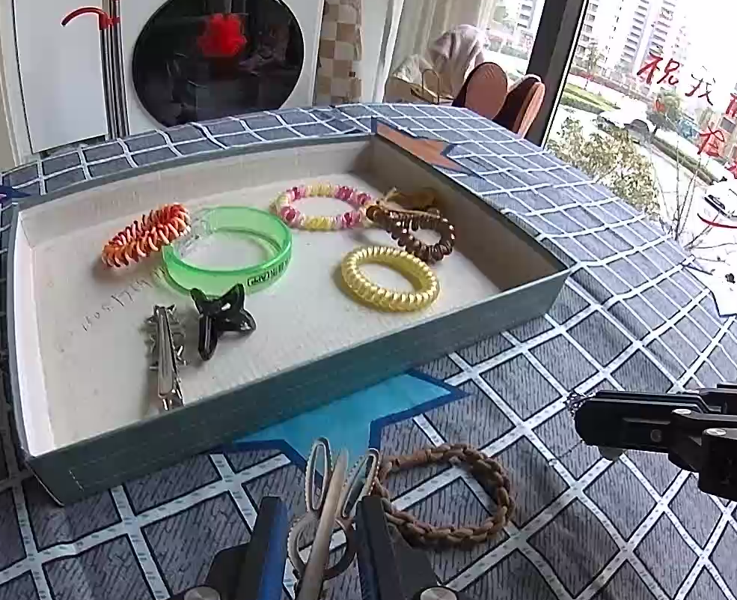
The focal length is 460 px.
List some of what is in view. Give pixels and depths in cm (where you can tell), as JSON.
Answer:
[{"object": "brown braided band", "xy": [448, 494]}, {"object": "washing machine", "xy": [215, 22], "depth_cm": 105.9}, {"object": "green bangle", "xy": [227, 248]}, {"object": "shallow teal tray", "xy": [286, 404], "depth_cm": 18.0}]

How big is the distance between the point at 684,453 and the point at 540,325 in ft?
0.517

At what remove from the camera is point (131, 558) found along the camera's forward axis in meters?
0.128

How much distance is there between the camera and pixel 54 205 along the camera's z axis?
0.834 feet

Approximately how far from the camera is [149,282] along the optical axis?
9.36 inches

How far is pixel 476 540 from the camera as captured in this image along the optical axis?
0.522ft

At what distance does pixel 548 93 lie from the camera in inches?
47.33

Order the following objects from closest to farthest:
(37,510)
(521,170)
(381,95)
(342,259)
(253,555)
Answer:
(253,555) → (37,510) → (342,259) → (521,170) → (381,95)

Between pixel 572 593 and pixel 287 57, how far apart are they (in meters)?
1.425

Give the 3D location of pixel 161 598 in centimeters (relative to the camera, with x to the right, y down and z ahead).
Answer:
(-6.9, 9.8, 12.0)

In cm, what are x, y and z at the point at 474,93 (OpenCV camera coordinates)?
(25.3, -49.3, 99.4)

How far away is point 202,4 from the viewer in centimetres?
100.7

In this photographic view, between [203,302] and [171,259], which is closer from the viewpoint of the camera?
[203,302]

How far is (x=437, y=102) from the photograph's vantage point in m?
1.105

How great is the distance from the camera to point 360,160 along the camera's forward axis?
15.36 inches

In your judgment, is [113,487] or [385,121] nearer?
[113,487]

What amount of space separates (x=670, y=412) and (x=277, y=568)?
15.0 centimetres
